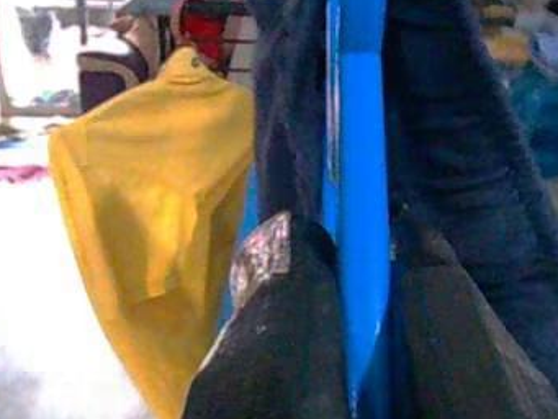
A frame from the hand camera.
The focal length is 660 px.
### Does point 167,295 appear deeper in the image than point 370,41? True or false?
True.

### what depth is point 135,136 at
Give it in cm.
Around 77.4 centimetres.

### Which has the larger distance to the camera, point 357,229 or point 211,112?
Point 211,112 is the farther one.

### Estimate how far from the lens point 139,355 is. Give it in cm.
It's 84.1 centimetres away.

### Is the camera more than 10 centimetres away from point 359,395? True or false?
False.

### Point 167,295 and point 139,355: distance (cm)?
Around 8.7 centimetres, point to point.

